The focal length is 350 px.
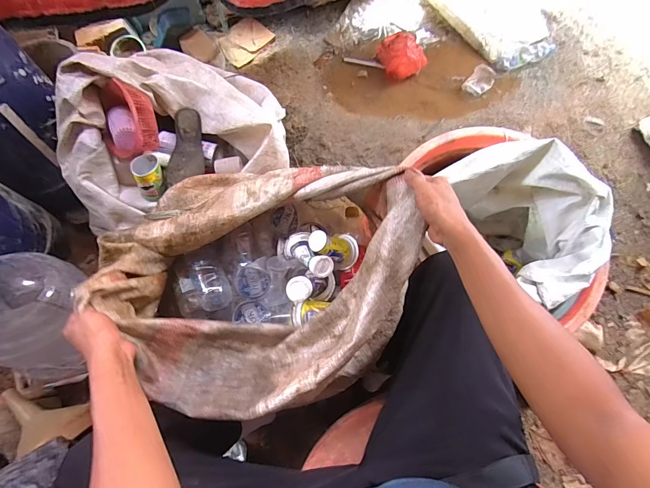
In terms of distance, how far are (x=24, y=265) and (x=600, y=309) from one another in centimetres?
154.6

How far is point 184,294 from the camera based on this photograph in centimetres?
69.9

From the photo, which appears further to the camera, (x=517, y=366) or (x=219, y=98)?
(x=219, y=98)

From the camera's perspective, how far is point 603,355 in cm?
106.3

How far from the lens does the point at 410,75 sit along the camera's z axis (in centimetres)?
142.8

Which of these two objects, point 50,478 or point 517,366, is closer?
point 517,366

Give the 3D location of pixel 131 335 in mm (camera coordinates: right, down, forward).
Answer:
(-276, 130, 504)

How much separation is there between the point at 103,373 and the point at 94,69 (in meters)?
0.78

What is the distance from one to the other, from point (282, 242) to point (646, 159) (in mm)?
1420

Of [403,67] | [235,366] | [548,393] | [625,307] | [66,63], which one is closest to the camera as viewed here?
[548,393]

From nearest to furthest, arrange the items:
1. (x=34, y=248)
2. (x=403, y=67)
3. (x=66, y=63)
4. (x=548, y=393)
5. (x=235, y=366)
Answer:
(x=548, y=393) → (x=235, y=366) → (x=66, y=63) → (x=34, y=248) → (x=403, y=67)

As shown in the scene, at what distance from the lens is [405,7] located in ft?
5.15

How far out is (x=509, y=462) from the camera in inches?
18.06

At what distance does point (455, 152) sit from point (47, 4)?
4.719ft

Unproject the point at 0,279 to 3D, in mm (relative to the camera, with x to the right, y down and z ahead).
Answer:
(-624, 67, 677)

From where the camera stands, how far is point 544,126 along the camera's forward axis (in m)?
1.25

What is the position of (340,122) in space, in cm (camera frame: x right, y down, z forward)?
(5.9, -45.1, 130.6)

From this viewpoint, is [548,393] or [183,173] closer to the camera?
[548,393]

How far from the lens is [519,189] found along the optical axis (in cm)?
82.5

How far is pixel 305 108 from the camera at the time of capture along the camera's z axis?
4.310 feet

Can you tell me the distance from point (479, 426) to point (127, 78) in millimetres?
1045

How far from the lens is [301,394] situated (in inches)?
19.09

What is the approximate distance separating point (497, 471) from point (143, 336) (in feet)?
1.66
